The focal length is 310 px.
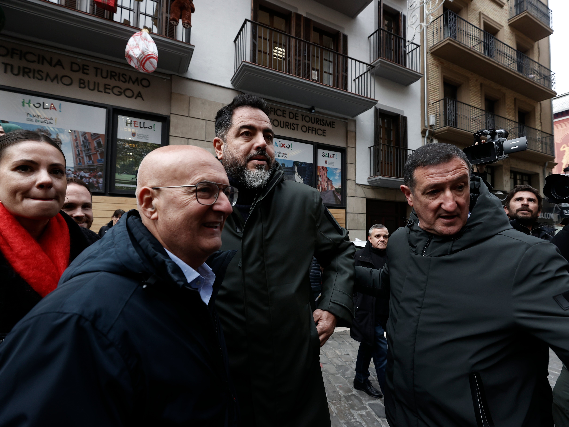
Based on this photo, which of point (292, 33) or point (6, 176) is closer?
point (6, 176)

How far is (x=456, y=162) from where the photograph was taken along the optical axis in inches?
62.0

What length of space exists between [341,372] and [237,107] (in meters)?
3.72

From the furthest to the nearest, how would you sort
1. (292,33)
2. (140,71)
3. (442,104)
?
(442,104) → (292,33) → (140,71)

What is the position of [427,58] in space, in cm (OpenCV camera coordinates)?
(522, -564, 1107)

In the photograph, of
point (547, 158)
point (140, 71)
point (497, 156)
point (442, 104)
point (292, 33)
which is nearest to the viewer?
point (497, 156)

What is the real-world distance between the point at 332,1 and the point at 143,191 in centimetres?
1039

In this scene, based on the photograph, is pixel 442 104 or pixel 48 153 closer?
pixel 48 153

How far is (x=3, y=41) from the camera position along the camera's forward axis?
18.9 ft

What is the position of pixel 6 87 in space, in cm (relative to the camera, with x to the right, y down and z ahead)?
(-520, -236, 575)

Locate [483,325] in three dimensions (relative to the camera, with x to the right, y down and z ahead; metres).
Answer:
(0.88, 0.50, 1.35)

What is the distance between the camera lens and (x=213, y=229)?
1.22m

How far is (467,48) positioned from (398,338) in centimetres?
1295

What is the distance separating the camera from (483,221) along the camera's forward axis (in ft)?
4.85

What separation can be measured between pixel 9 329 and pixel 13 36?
7.17 meters

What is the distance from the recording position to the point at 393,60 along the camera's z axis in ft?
34.0

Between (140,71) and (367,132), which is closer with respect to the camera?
(140,71)

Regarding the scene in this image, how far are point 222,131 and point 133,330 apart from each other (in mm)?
1590

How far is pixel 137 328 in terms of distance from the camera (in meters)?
0.88

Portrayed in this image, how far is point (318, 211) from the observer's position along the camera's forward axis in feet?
6.61

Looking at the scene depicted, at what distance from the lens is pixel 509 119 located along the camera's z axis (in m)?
13.4

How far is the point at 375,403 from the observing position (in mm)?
3439

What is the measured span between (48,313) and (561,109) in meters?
31.3
